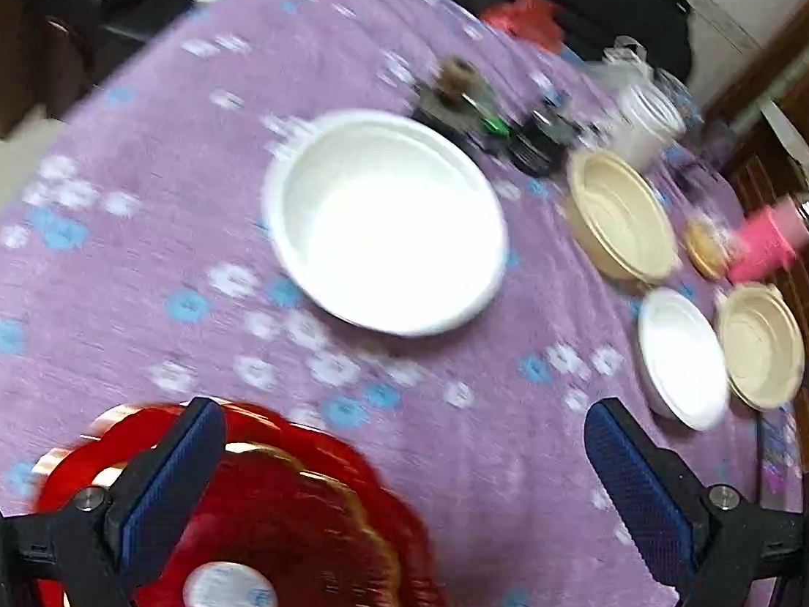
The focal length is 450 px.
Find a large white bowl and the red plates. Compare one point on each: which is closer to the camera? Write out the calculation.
Large white bowl: pixel (387, 222), depth ≈ 31.9 cm
Red plates: pixel (254, 570), depth ≈ 18.5 cm
Comparison: 18.5 < 31.9
Closer to the camera: red plates
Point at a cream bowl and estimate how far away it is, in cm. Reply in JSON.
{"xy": [621, 214], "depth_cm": 45.9}
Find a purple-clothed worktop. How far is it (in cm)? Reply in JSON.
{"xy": [129, 277], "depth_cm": 23.5}
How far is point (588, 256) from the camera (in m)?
0.39
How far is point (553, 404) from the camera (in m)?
0.31
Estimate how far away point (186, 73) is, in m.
0.32
